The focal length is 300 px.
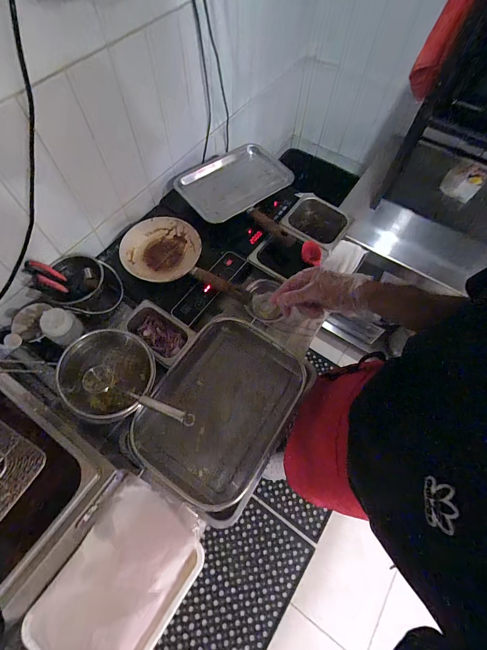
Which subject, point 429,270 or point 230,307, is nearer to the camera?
point 230,307

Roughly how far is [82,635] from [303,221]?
100.2 centimetres

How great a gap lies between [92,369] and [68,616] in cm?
40.5

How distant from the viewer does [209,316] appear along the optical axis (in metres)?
0.776

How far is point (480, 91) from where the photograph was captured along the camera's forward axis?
718 mm

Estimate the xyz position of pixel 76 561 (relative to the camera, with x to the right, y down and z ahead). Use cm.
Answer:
(-27.4, 38.9, 49.4)

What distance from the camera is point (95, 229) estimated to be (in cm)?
77.3

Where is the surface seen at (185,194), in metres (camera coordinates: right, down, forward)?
(-0.162, -0.363, 0.838)

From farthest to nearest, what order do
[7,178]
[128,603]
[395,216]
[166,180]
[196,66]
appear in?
[395,216]
[166,180]
[196,66]
[7,178]
[128,603]

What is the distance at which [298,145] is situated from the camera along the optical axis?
58.87 inches

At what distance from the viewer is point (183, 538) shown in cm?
55.5

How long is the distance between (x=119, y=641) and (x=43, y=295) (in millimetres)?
629

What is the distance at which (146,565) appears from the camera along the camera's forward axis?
0.523 meters

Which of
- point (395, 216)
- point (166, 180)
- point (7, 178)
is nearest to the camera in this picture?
point (7, 178)

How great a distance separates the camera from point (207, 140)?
94.2 centimetres

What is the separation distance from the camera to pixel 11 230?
585mm

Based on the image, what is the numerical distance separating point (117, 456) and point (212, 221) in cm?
61.1

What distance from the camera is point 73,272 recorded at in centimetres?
72.0

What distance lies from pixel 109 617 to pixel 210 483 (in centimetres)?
25.2

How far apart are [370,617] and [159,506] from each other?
4.184 feet

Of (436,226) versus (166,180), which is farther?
(436,226)

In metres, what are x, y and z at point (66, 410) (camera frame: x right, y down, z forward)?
(-0.339, 0.163, 0.574)

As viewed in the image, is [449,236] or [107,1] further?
[449,236]
